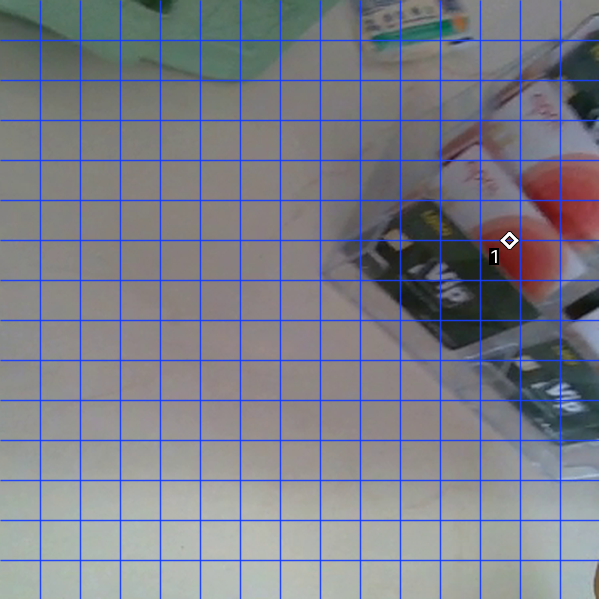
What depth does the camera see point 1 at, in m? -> 0.287m
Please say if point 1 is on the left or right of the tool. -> right
